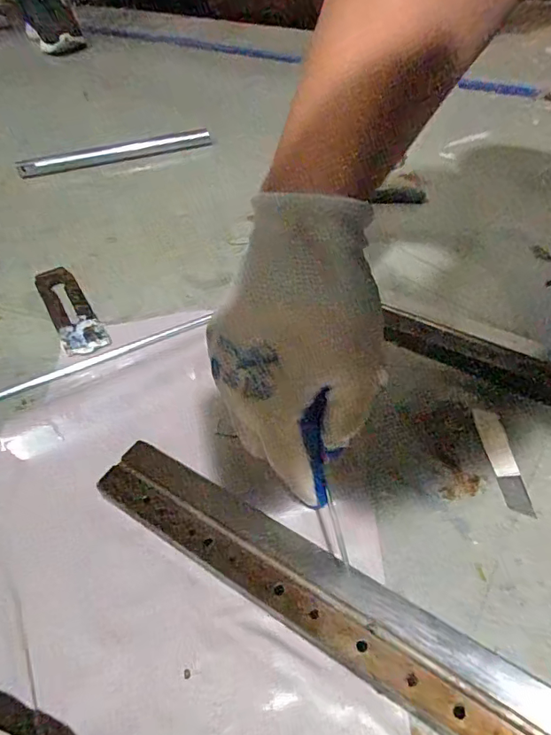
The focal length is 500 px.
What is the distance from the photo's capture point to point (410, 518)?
0.378 m

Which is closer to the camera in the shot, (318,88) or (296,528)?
(318,88)

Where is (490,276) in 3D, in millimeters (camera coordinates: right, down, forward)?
(243, -103, 563)

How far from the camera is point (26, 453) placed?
0.405 metres

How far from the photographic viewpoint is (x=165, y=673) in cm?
31.8

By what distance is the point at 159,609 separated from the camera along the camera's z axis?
0.346 meters

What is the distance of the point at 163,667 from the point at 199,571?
6.2 centimetres

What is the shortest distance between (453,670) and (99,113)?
1231 millimetres

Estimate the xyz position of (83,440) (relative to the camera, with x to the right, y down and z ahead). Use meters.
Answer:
(-0.160, 0.061, 0.417)

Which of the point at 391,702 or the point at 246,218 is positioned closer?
the point at 391,702

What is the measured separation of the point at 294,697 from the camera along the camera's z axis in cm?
30.2

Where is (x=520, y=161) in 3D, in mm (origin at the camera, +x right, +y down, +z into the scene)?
(341, -287, 694)

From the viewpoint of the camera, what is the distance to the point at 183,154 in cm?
81.6

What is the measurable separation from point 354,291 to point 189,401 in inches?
10.10

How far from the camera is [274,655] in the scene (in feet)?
1.039

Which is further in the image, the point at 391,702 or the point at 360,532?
the point at 360,532

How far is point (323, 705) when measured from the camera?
299 mm

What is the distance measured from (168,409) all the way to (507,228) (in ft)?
1.553

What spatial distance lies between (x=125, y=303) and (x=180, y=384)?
0.160 meters

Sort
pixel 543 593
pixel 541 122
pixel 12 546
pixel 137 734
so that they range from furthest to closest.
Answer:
pixel 541 122
pixel 12 546
pixel 543 593
pixel 137 734

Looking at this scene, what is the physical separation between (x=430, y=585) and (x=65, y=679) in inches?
9.71

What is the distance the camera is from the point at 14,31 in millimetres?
1346

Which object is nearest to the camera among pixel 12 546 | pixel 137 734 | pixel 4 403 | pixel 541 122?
pixel 137 734
